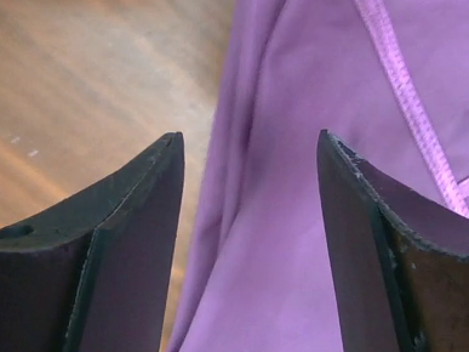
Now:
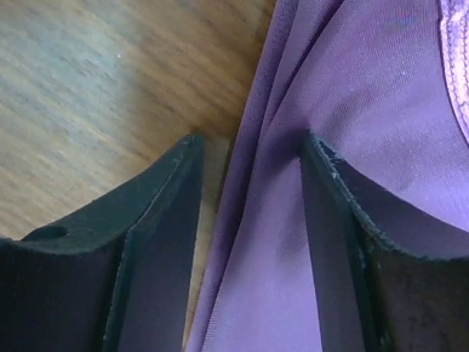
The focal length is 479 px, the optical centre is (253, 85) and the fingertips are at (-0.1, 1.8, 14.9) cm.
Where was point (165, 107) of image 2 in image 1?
[162, 82]
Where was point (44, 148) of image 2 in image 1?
[81, 110]
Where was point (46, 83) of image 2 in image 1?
[83, 64]
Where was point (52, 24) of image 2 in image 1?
[89, 21]
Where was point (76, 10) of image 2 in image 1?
[105, 11]
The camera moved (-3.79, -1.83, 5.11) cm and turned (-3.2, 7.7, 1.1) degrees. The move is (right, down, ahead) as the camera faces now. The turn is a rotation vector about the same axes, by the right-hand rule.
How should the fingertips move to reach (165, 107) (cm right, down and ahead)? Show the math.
In image 1: (162, 82)
Lens distortion: small
With the camera's turn undone = (162, 82) rotated by (3.2, -7.7, -1.1) degrees = (93, 57)
Shift in x = 93 − 165 = -72 px
Pixels from centre = 93 − 253 = -160 px
Depth = (focal length × move right − pixels from centre × move ahead) ÷ shift = (479 × (-3.79) − (-160) × 5.11) ÷ (-72) = (-1815.41 − (-817.6)) ÷ (-72) = -997.81 ÷ (-72) = 13.9 cm
Right of the camera = (x − centre x) × depth ÷ focal length = (165 − 253) × 13.9 ÷ 479 = -2.6 cm
Down from the camera = (y − centre y) × depth ÷ focal length = (107 − 85) × 13.9 ÷ 479 = 0.6 cm
Offset = (right, down, depth) − fingertips = (-2.6, 0.6, 13.9) − (-0.1, 1.8, 14.9) = (-2.5, -1.2, -1.0) cm
Between the fingers? maybe
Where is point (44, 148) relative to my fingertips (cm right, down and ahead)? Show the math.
In image 1: (81, 110)
Lens distortion: small
With the camera's turn undone = (81, 110) rotated by (3.2, -7.7, -1.1) degrees = (5, 88)
Shift in y = 88 − 148 = -60 px
Pixels from centre = 88 − 85 = 3 px
Depth = (focal length × move down − pixels from centre × move ahead) ÷ shift = (479 × (-1.83) − 3 × 5.11) ÷ (-60) = (-876.57 − 15.33) ÷ (-60) = -891.9 ÷ (-60) = 14.9 cm
Right of the camera = (x − centre x) × depth ÷ focal length = (44 − 253) × 14.9 ÷ 479 = -6.5 cm
Down from the camera = (y − centre y) × depth ÷ focal length = (148 − 85) × 14.9 ÷ 479 = 2.0 cm
Offset = (right, down, depth) − fingertips = (-6.5, 2.0, 14.9) − (-0.1, 1.8, 14.9) = (-6.4, 0.2, 0.0) cm
Between the fingers? no
